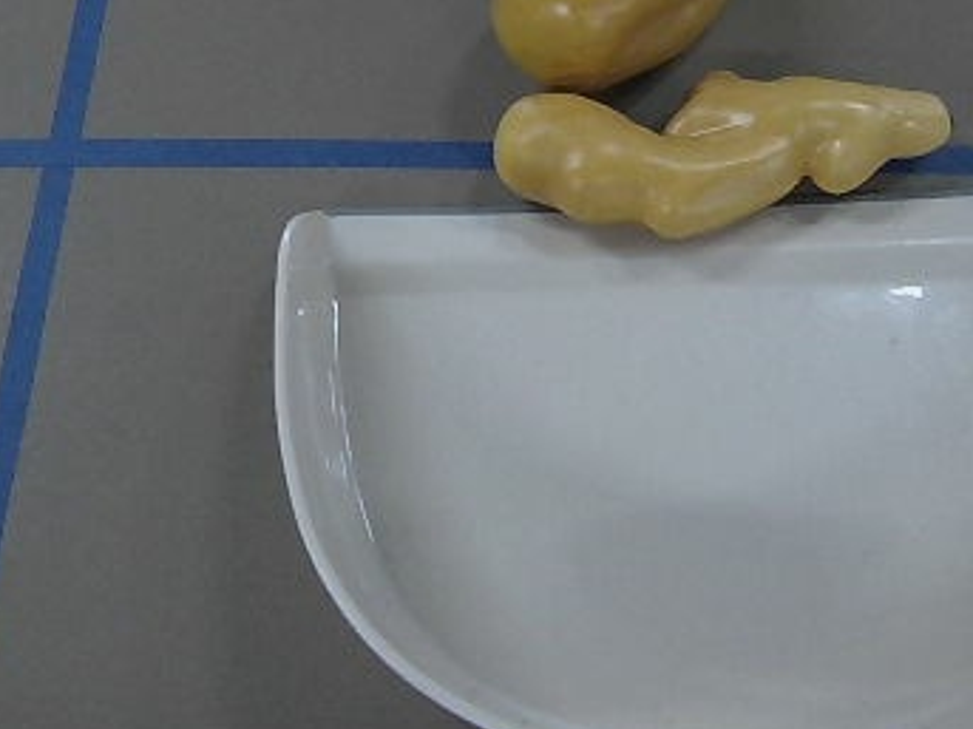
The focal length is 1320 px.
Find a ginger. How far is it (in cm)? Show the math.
Location: (744, 137)
Opposite edges: (503, 180), (947, 122)
Size in pixels = sqrt((947 - 503)**2 + (180 - 122)**2) = 448 px
Actual size ~ 13.2 cm
Depth = focal length * actual size / size in pixels = 1320 * 13.2 / 448 = 38.9 cm
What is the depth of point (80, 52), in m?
0.432
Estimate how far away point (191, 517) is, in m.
0.358
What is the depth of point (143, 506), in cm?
35.9
